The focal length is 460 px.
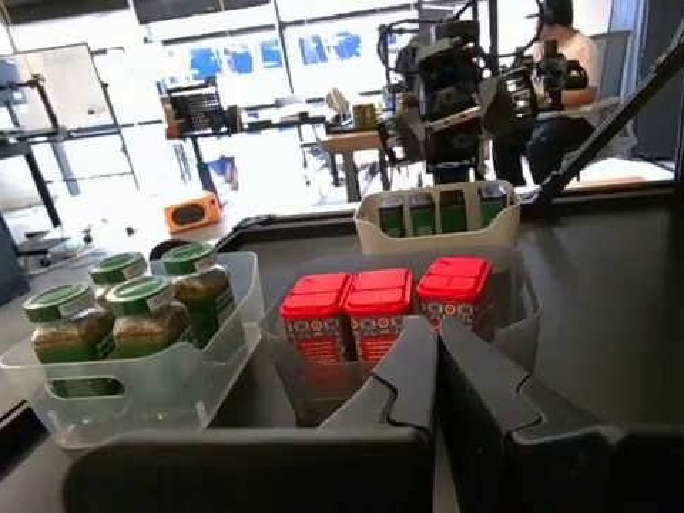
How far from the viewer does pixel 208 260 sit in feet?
1.413

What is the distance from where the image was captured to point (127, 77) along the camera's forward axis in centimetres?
388.9

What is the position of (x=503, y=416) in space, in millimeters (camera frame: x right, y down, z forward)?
(22, 21, 59)

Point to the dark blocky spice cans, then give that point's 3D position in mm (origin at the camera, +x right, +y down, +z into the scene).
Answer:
[452,211], at (149, -60, 610)

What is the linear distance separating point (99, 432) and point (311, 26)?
379.7 cm

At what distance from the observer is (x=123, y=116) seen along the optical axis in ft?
13.039

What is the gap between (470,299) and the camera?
318mm

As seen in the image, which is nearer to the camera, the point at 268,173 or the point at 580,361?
the point at 580,361

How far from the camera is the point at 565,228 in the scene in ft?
2.280

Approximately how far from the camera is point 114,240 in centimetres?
375.9

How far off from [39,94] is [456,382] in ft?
15.146

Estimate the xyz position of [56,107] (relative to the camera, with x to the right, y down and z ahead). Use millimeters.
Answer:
(-2258, -1184, 3901)

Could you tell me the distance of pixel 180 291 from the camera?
15.98 inches

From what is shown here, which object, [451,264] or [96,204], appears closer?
[451,264]

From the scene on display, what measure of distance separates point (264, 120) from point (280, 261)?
2919 millimetres

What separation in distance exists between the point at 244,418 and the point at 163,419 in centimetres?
6.1

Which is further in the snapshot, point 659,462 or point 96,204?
point 96,204

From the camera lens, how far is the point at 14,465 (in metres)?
0.393
